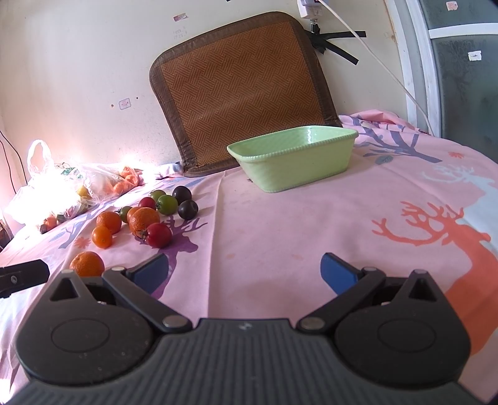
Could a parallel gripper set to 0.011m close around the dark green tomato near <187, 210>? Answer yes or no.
No

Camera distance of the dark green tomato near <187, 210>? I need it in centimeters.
25.5cm

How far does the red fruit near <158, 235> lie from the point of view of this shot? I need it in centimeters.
21.3cm

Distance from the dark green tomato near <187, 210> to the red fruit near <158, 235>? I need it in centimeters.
5.2cm

